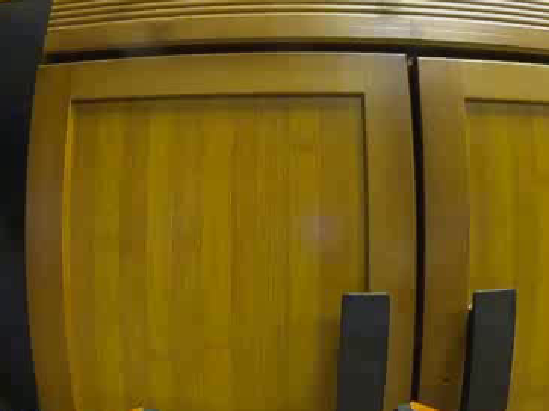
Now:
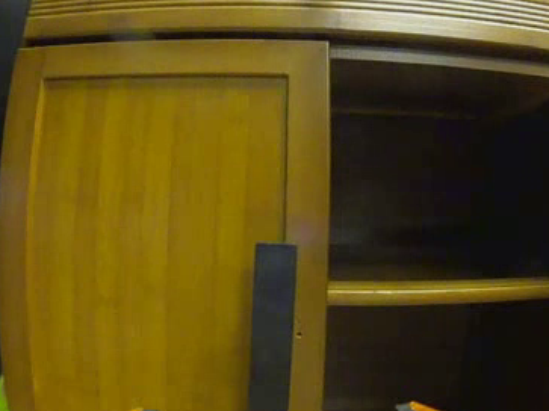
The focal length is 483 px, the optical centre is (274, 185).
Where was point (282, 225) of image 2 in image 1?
[364, 270]
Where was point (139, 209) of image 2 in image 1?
[198, 252]
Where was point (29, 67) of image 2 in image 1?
[53, 86]
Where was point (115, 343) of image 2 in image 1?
[175, 401]
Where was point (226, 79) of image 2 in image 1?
[291, 98]
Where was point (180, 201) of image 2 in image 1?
[246, 243]
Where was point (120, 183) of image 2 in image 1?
[172, 223]
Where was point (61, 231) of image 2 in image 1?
[105, 279]
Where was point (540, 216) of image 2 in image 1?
out of view
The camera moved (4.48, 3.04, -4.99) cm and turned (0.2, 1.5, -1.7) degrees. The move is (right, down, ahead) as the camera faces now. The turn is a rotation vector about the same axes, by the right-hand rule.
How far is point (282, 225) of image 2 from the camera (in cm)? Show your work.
In image 1: (364, 270)
Lens distortion: too large to triangulate
Estimated depth ~ 37.5 cm
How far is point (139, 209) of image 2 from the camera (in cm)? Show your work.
In image 1: (198, 252)
Lens distortion: too large to triangulate
Estimated depth ~ 37.5 cm
